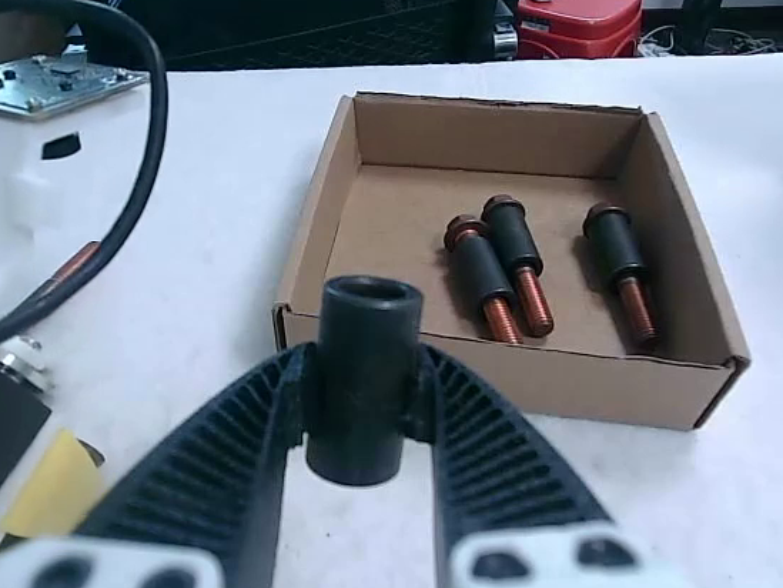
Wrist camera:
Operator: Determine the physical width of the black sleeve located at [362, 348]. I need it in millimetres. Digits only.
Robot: 21
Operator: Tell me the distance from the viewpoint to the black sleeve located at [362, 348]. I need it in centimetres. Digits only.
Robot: 11.8
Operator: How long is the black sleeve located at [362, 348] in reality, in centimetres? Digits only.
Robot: 4.1
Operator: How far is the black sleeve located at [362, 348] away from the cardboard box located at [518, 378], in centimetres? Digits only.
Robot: 11.9
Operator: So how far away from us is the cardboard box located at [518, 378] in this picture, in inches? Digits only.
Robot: 8.8
